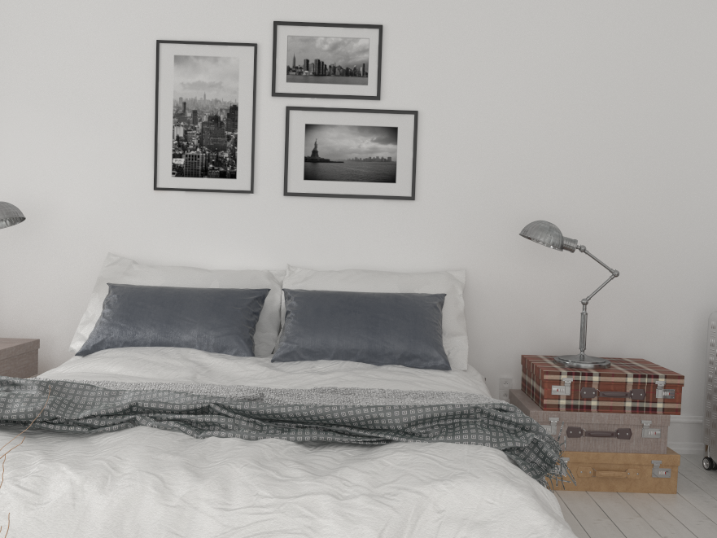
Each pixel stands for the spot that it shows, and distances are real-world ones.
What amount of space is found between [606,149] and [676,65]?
59 cm

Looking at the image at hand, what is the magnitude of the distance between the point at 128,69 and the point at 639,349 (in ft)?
10.5

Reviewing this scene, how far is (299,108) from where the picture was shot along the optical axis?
3.96 m

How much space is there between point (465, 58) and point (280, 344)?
73.8 inches

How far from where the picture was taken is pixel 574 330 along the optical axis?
3.98 m

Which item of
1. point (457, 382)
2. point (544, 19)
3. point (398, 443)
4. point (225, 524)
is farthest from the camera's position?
point (544, 19)

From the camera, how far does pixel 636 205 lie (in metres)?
3.95

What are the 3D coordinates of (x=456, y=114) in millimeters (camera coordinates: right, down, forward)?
(535, -846, 3957)

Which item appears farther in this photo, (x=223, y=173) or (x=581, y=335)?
(x=223, y=173)

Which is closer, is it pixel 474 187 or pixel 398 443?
pixel 398 443

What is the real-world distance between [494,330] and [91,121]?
2.49 m

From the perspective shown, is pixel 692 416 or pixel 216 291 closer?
pixel 216 291

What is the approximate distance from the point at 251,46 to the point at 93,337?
1761 mm

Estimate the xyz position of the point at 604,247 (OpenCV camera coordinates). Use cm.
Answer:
(136, -12, 396)

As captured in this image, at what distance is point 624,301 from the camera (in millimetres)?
3968

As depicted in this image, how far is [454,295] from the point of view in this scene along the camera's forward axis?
3761mm

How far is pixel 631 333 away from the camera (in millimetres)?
3973

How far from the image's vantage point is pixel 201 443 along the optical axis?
80.9 inches

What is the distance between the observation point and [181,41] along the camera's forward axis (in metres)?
3.96

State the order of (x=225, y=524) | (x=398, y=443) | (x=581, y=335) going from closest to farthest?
(x=225, y=524), (x=398, y=443), (x=581, y=335)

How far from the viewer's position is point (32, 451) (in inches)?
76.2

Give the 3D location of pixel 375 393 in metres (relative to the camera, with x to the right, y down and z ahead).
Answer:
(0.06, 0.45, 2.58)

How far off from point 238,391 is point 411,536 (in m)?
0.96
